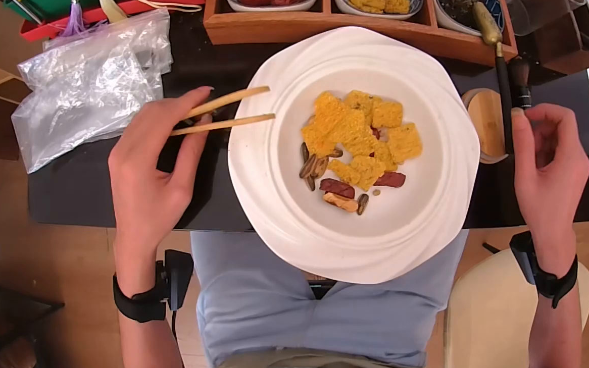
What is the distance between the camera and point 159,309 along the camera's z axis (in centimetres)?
27.2

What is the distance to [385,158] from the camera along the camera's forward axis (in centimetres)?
27.6

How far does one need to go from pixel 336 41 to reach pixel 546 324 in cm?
40.0

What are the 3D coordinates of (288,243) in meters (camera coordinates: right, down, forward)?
(-0.005, 0.047, 0.246)

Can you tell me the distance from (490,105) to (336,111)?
0.18 m

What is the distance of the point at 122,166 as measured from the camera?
206mm

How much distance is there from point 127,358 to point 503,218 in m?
0.51

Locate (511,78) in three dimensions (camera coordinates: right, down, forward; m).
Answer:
(0.266, -0.137, 0.303)

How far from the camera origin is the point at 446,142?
255mm

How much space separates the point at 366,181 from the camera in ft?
0.90

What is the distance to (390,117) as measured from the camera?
0.27 m

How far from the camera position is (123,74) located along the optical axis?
0.25 metres

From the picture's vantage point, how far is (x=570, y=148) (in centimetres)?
18.6

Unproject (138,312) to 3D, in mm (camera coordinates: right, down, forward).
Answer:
(-157, 124, 261)

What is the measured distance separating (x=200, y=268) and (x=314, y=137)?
0.35 metres

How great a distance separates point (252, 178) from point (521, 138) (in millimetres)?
236

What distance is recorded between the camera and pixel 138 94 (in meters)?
0.27
